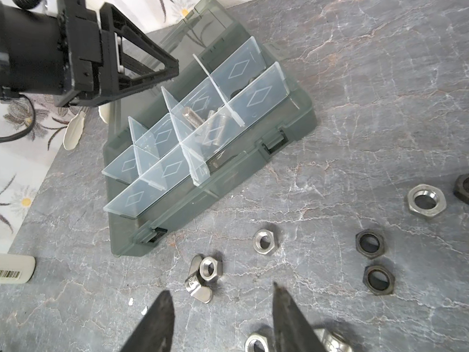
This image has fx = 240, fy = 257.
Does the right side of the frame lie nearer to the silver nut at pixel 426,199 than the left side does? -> Yes
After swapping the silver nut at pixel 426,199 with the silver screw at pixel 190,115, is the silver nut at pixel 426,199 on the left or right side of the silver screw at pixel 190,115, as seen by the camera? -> Left
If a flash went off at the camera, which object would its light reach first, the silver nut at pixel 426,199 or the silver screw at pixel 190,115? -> The silver nut
